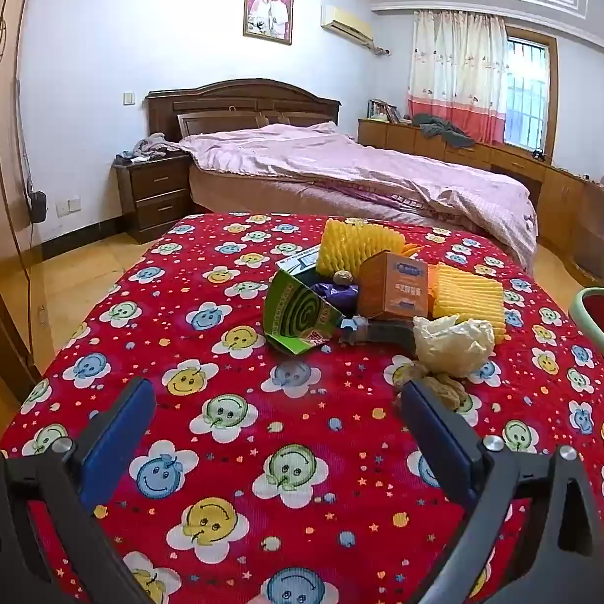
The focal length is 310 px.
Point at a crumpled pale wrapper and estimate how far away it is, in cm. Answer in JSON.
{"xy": [452, 346], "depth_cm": 17.7}
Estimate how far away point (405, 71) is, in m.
2.803
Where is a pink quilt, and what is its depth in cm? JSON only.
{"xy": [358, 169], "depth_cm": 115.8}
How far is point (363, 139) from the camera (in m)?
3.312
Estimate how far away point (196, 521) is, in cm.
11.8
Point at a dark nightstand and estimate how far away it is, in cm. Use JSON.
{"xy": [153, 191], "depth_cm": 166.8}
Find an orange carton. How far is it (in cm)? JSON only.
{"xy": [392, 285], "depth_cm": 21.7}
